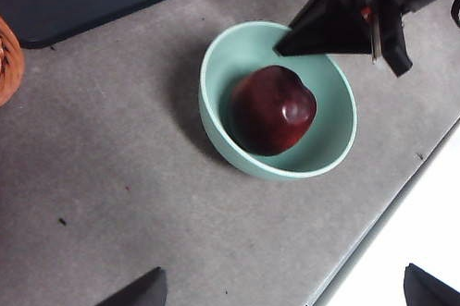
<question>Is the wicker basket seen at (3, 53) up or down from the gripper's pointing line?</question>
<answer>up</answer>
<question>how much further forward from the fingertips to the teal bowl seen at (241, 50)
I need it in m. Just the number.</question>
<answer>0.226</answer>
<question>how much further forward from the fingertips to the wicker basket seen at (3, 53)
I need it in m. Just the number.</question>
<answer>0.117</answer>
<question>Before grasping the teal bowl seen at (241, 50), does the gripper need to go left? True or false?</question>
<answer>True.</answer>
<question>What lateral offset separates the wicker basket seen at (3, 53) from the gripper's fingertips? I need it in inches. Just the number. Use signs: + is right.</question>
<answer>-5.7</answer>
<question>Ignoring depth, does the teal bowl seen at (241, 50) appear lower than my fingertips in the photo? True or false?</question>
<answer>False.</answer>
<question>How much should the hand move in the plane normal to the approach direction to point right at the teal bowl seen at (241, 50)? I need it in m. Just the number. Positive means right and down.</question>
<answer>-0.035, -0.049</answer>
